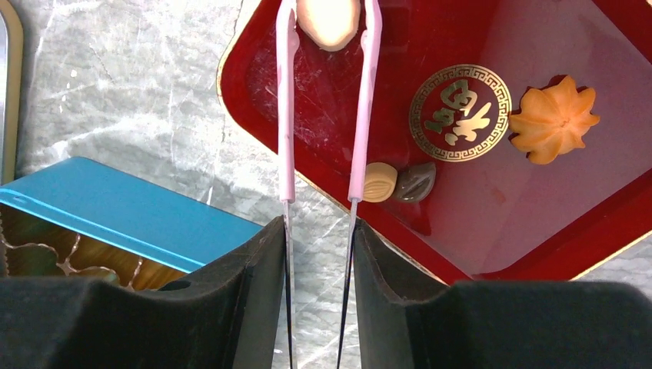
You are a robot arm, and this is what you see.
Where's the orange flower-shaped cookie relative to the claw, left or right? right
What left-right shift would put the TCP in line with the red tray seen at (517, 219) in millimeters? right: 123 millimetres
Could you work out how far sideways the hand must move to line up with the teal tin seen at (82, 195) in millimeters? left: 150 millimetres
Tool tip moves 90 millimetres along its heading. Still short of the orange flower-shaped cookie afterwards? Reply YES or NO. NO
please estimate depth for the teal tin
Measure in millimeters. 205 millimetres
